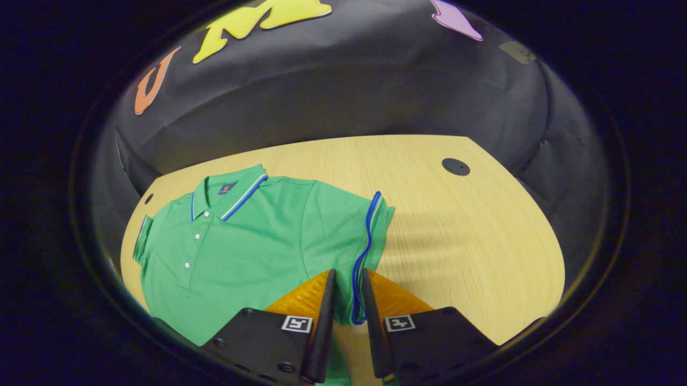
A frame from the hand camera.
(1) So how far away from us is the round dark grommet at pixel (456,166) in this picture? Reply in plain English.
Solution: Roughly 243 millimeters from the viewpoint.
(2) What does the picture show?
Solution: A green polo shirt lies on a light wooden table, with a gripper's two jaws at its sleeve and colourful letters on a dark backdrop behind.
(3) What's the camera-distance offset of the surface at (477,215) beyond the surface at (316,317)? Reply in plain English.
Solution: 92 millimeters, approximately.
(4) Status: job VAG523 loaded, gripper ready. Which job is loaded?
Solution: The loaded job is VAG523.
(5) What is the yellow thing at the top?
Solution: A letter M
